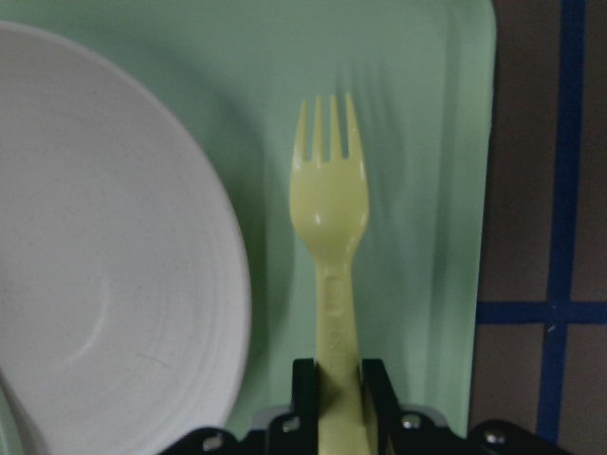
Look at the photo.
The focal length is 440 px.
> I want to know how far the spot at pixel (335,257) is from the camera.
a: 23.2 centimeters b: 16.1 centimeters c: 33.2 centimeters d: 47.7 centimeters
b: 16.1 centimeters
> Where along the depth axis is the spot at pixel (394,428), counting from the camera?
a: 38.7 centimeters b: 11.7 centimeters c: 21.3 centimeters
b: 11.7 centimeters
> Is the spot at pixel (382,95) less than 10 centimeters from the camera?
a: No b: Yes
a: No
